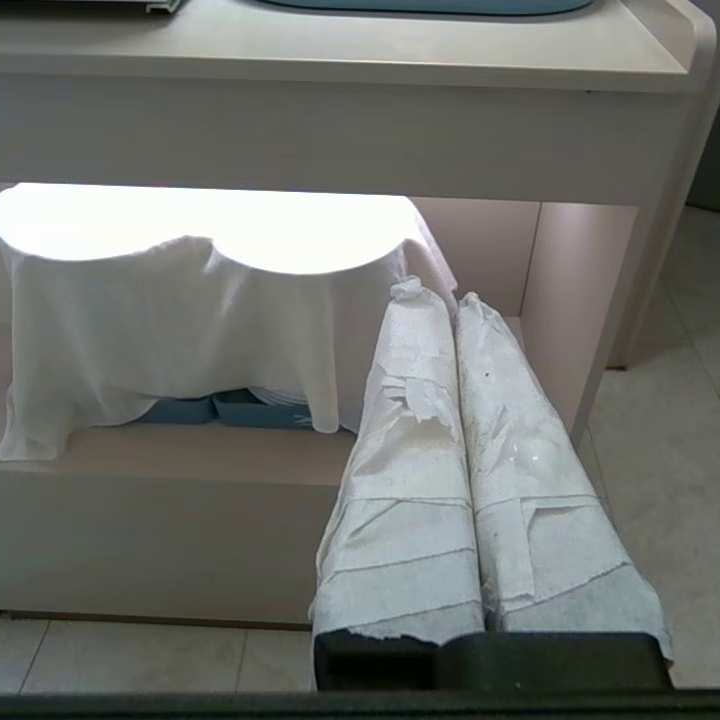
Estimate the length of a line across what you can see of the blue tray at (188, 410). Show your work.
Actual span: about 9.4 cm
Edge pixels: (144, 414), (214, 409)
Span in the image = sqrt((214 - 144)^2 + (414 - 409)^2) = 70 px
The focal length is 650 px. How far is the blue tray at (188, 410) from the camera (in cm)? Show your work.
Depth = focal length * actual span / span in the image = 650 * 9.4 / 70 = 87.3 cm
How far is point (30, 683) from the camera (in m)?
0.99
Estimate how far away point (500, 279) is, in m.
1.04
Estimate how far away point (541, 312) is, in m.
0.91
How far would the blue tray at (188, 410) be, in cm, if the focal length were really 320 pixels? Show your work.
Depth = focal length * actual span / span in the image = 320 * 9.4 / 70 = 43.0 cm
